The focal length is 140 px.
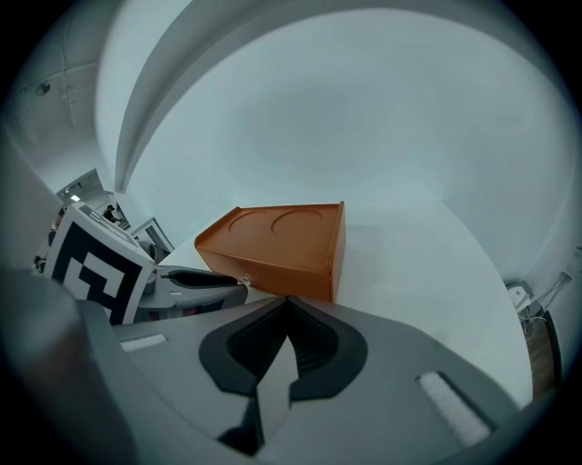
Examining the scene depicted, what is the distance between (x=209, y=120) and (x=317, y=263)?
0.629 meters

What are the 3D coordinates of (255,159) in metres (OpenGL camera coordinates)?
(-0.129, 0.251, -0.440)

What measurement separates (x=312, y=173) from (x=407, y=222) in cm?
29.3

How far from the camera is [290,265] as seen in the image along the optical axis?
0.146m

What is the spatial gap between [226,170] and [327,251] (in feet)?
1.796

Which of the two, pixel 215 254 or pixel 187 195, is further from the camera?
pixel 187 195

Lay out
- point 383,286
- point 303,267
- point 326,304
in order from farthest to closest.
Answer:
1. point 383,286
2. point 303,267
3. point 326,304

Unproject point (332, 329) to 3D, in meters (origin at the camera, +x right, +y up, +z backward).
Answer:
(0.020, -0.048, -0.057)

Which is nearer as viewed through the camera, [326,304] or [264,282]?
[326,304]

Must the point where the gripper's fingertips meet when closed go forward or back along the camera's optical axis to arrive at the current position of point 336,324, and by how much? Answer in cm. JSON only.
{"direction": "back", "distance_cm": 4.6}

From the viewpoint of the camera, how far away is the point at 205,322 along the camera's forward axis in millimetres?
57

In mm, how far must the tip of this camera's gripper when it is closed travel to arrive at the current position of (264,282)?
88

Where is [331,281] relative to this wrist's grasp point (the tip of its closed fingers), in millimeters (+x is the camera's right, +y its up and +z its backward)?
(47, 2, -26)

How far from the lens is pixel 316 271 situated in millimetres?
133

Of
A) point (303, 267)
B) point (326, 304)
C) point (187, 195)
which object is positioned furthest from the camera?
point (187, 195)

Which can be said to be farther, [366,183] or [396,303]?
[366,183]

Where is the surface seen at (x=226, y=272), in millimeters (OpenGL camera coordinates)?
(-113, -73, -219)

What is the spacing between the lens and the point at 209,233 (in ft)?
0.801

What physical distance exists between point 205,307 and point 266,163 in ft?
1.459

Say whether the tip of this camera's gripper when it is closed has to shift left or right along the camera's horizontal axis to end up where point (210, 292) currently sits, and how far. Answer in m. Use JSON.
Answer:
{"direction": "left", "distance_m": 0.074}

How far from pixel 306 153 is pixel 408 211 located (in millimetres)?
322

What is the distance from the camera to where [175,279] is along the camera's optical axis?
12.1 cm

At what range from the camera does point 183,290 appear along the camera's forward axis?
0.336ft

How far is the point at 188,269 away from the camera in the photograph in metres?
0.142

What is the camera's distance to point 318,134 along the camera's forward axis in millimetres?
327

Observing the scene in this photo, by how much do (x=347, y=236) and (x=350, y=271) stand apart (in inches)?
3.55

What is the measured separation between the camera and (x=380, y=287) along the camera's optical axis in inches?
6.81
